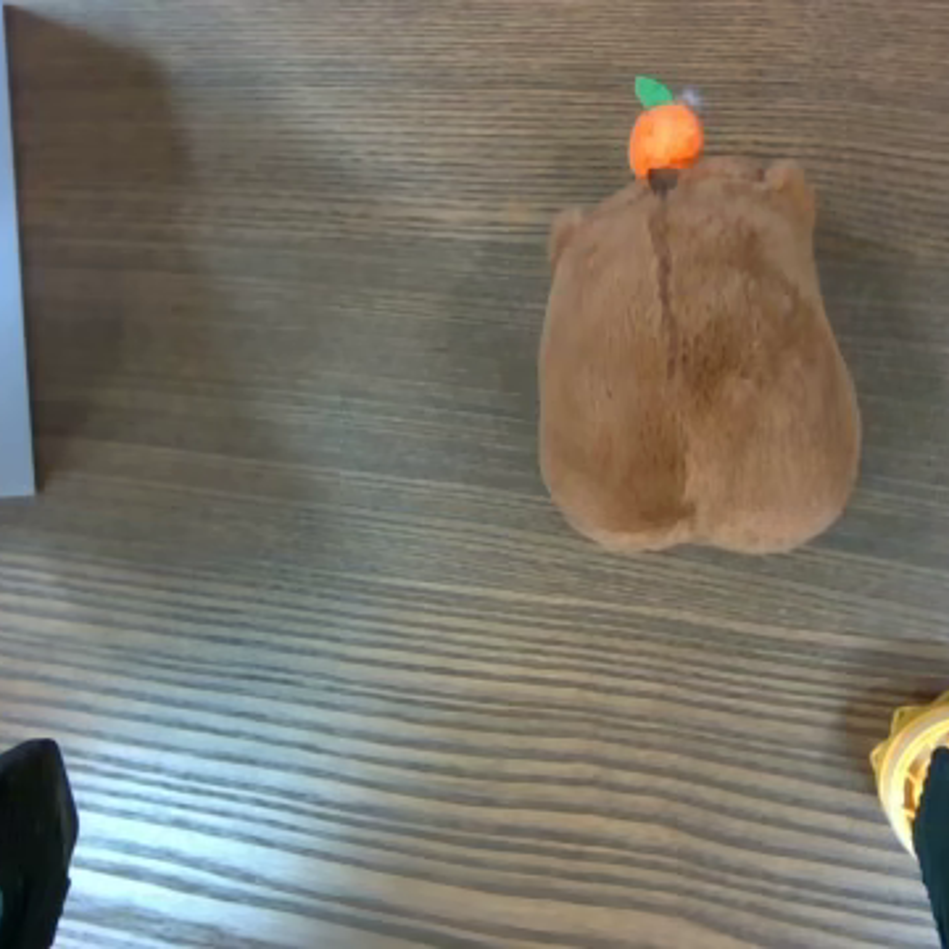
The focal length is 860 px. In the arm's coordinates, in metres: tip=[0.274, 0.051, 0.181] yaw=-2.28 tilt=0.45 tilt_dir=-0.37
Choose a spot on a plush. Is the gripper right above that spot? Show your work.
Plush: at (699, 412)
Going straight down, the gripper lands at: (595, 572)
Error right in the picture ≈ 0.028 m
Error up in the picture ≈ 0.048 m
Picture right, in the arm's axes = (cos(yaw), sin(yaw)) = (cos(-2.28), sin(-2.28)) = (-0.651, -0.759)
Picture up, in the arm's axes = (-sin(yaw), cos(yaw)) = (0.759, -0.651)
Move = error right × picture right + error up × picture up = 0.028 × (-0.651, -0.759) + 0.048 × (0.759, -0.651) = (0.018, -0.053) m
Goal = tip + move = (0.274, 0.051) + (0.018, -0.053) = (0.292, -0.002) m
Distance to move = √(0.018² + (-0.053)²) = 0.056 m
Lined up (within 0.02 m)? 0.056 ≥ 0.02, so no
